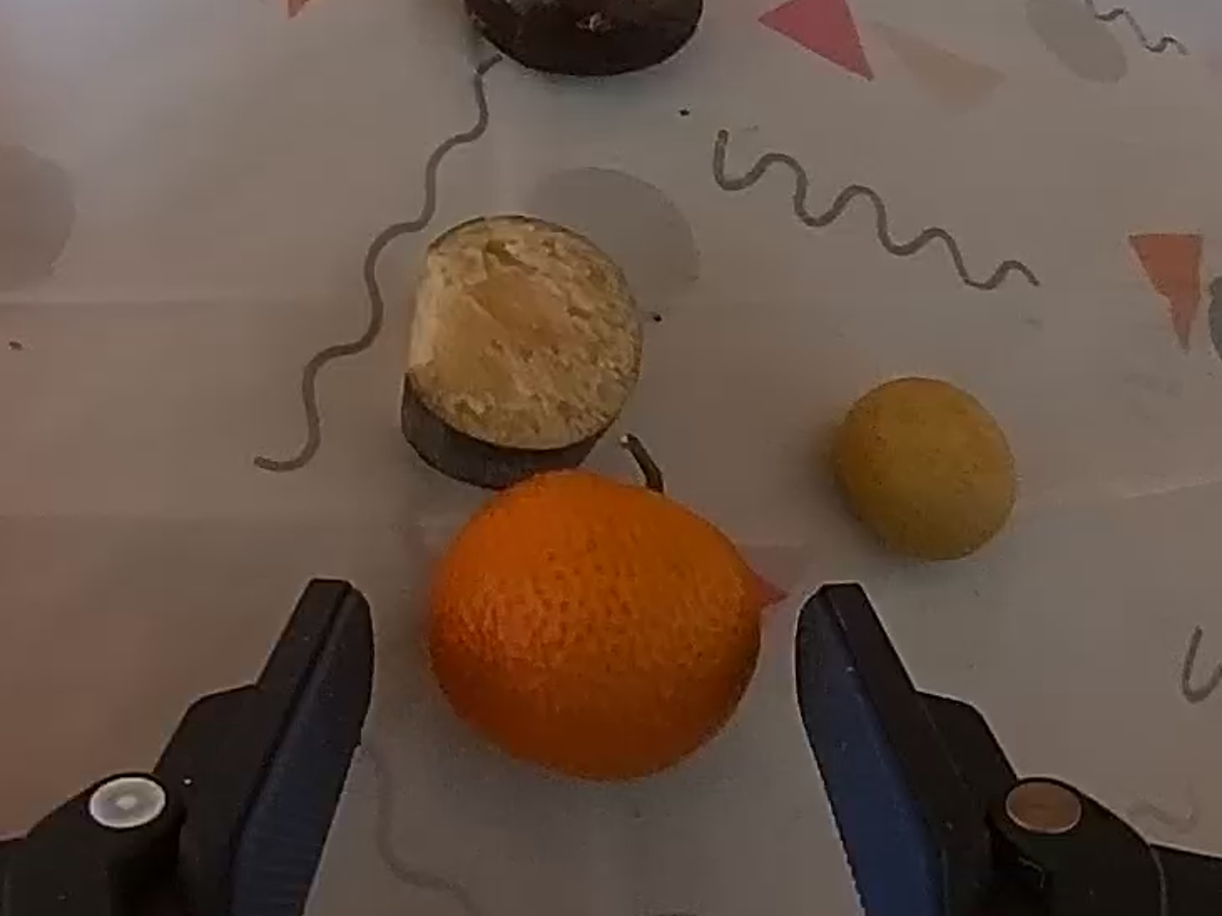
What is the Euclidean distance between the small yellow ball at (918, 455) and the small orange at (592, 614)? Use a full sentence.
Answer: Between the small yellow ball at (918, 455) and the small orange at (592, 614), the distance is 2.4 inches.
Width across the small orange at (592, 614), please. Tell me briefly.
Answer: Width-wise, the small orange at (592, 614) comes in at 1.5 inches.
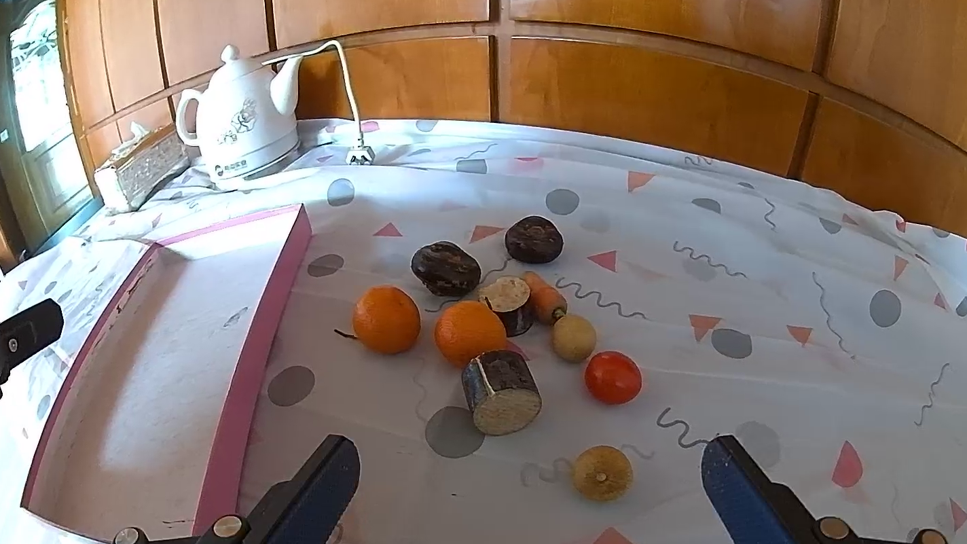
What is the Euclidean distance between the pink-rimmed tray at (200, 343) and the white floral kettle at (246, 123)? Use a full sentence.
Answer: Between the pink-rimmed tray at (200, 343) and the white floral kettle at (246, 123), the distance is 13.4 inches.
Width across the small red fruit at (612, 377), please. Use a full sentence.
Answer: Width-wise, the small red fruit at (612, 377) comes in at 1.2 inches.
